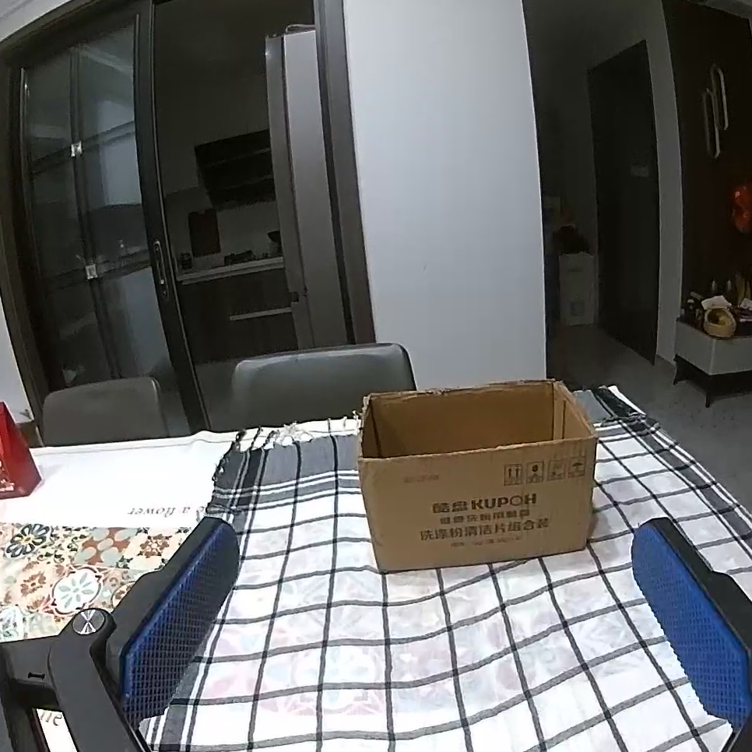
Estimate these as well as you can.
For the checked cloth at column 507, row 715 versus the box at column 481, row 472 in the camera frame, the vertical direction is down.
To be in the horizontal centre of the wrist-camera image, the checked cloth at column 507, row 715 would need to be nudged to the left.
